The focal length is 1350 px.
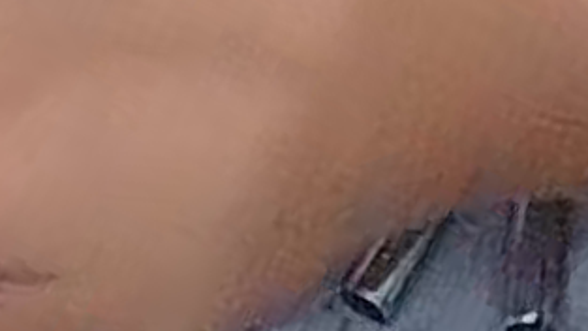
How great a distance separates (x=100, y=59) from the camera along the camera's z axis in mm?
204

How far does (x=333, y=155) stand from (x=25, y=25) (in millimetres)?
52

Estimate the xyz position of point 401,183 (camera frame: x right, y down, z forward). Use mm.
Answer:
(17, 3, 211)

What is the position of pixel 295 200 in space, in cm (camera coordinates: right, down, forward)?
(0.0, 0.5, 20.9)

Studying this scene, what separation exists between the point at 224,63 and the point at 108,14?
23 mm

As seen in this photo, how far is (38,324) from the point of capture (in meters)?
0.22

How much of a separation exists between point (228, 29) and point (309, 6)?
13mm

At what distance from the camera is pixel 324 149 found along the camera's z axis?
20.7cm

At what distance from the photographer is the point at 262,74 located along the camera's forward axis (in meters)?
0.20

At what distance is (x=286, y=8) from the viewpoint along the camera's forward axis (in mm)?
204

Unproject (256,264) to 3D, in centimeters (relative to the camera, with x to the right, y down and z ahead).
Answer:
(-0.6, 1.5, 21.2)

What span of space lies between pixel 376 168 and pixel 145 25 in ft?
0.14

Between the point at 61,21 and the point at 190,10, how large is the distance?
0.067ft

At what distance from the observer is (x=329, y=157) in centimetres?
20.7

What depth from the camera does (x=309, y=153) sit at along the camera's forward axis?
8.14 inches

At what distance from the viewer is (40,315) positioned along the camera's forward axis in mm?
219

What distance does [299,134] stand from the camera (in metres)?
0.21
